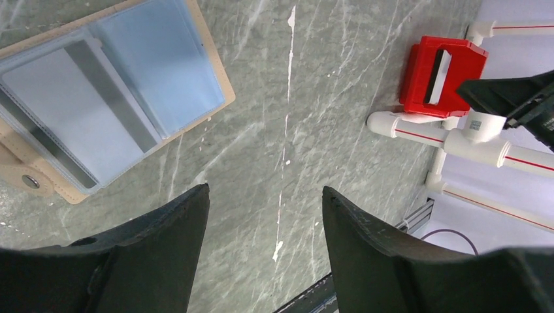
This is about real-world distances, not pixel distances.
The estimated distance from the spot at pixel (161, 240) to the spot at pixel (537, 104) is 51.6 centimetres.
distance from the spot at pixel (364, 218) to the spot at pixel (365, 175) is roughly 43.2 centimetres
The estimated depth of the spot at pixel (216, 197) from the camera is 29.9 centimetres.
